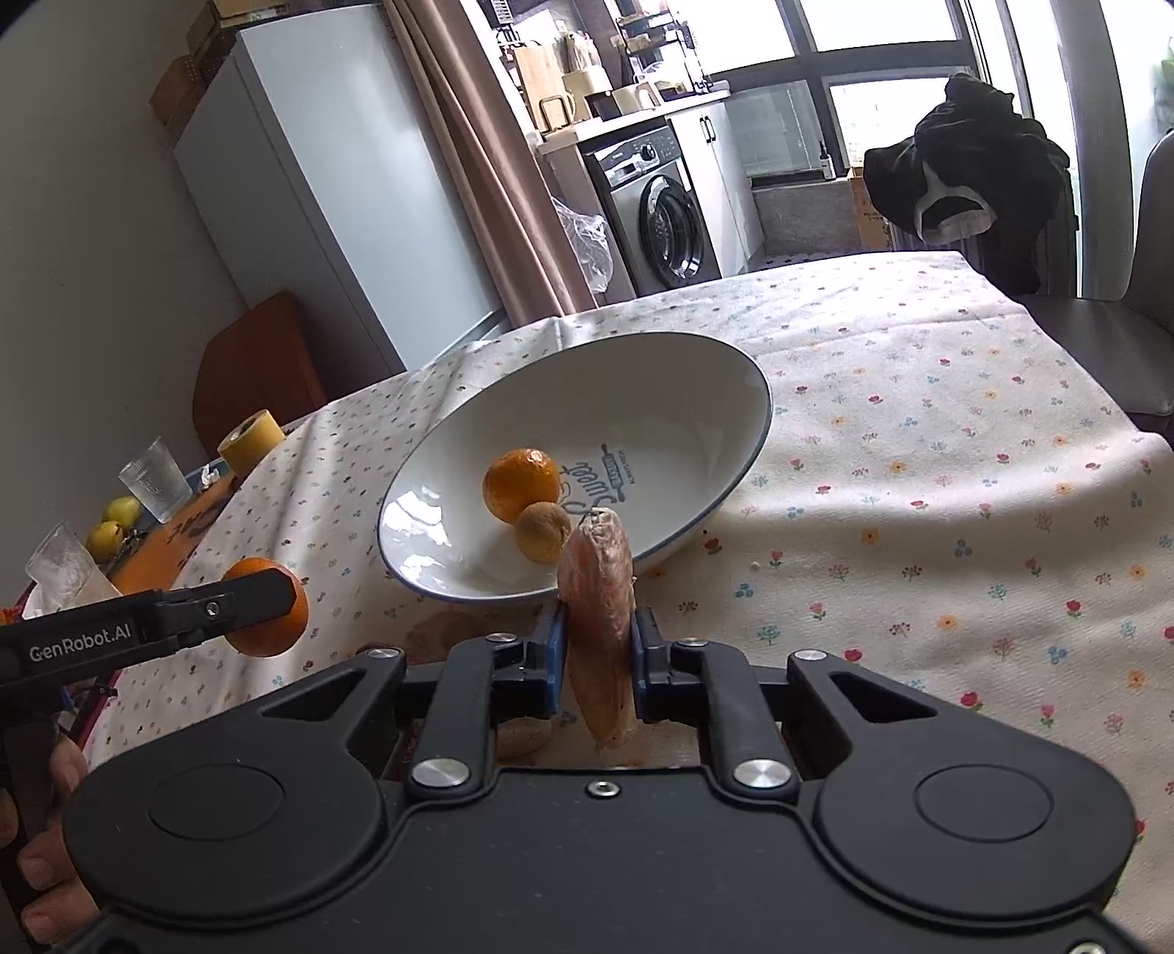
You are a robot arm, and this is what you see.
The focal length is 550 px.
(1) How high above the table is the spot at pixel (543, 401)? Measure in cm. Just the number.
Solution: 2.2
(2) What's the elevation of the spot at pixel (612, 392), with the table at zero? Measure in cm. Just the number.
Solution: 1.8
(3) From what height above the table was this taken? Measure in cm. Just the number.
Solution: 16.8
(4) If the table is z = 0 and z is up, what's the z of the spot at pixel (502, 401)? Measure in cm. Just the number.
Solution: 3.0
